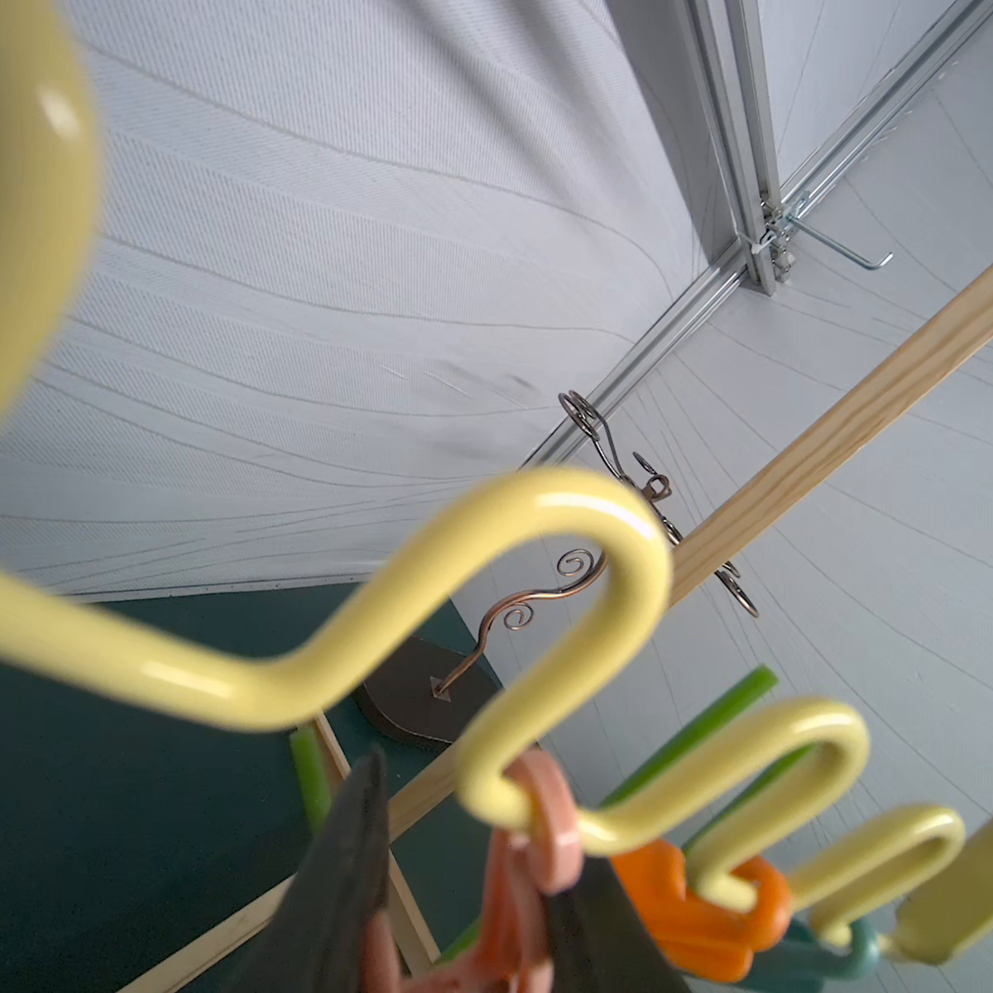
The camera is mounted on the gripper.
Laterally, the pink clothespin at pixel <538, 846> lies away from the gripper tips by 0.4 inches to the right.
